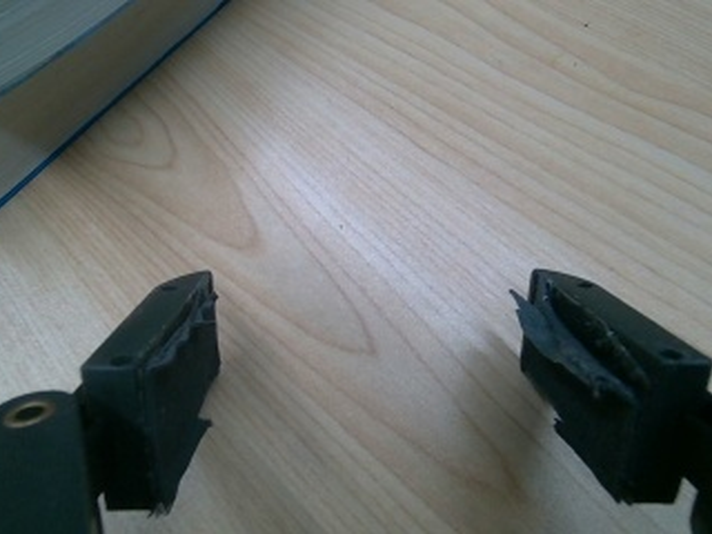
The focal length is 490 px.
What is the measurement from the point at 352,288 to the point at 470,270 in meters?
0.029

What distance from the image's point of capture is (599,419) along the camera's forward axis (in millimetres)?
71

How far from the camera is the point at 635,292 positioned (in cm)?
11.9

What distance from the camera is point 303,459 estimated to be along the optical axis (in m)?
0.095

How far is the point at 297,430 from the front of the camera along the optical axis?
0.321 ft

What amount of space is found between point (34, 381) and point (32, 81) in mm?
74

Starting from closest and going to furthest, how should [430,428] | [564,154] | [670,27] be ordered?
[430,428] < [564,154] < [670,27]

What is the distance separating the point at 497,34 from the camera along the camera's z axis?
168mm

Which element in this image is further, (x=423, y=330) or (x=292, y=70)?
(x=292, y=70)

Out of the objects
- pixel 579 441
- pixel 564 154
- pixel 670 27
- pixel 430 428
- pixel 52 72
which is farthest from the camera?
pixel 670 27

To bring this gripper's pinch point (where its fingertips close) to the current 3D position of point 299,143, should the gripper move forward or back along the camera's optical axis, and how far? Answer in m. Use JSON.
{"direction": "forward", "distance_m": 0.025}

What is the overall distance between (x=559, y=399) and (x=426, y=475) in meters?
0.031

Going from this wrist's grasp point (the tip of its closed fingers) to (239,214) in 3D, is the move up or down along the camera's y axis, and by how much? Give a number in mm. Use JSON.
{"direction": "up", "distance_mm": 20}

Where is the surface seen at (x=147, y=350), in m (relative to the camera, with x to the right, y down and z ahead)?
(-0.027, 0.011, 0.062)

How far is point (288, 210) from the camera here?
12.6cm

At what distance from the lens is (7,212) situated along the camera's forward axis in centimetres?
12.1

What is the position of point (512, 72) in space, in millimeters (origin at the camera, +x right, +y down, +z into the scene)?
(50, -63, 158)

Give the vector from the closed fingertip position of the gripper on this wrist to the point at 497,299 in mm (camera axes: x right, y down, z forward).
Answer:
(30, 1, 3)

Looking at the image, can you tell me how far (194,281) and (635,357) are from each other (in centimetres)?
6.9

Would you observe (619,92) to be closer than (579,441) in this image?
No

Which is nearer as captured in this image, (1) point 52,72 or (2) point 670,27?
(1) point 52,72

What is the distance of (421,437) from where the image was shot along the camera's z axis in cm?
9.9

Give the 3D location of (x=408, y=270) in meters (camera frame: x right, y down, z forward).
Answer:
(0.012, 0.001, 0.118)

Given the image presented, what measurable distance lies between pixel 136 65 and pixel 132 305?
81 mm

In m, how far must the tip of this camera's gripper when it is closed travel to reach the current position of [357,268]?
0.009

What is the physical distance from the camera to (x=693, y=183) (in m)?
0.137

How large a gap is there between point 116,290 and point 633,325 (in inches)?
4.11
